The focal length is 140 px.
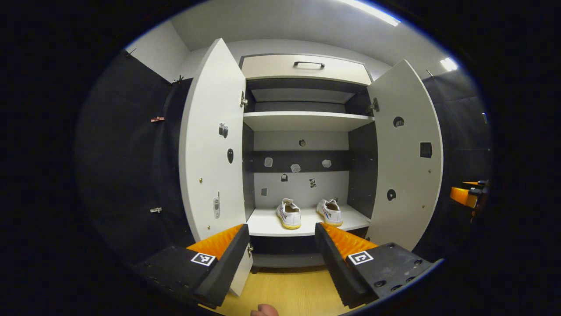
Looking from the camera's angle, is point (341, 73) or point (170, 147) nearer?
point (341, 73)

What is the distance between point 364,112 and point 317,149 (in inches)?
12.35

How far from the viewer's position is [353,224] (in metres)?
0.42

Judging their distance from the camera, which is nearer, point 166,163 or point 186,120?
point 186,120

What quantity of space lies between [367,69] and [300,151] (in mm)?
571

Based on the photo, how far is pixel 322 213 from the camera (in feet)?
1.75

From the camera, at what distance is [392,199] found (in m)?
0.30

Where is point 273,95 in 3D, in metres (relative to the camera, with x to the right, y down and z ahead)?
(-0.033, -0.340, 0.595)

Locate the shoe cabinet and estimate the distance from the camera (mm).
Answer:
(307, 70), 412 mm

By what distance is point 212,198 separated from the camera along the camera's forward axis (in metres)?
0.23

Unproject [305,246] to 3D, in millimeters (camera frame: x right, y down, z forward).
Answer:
(118, 464, 526)

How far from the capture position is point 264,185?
69.1cm

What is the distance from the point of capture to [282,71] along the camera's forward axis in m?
0.41

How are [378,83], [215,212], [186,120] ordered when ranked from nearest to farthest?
[186,120], [215,212], [378,83]

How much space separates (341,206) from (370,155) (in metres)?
0.34

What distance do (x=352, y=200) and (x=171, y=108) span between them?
135.7cm

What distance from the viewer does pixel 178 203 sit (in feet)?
2.47
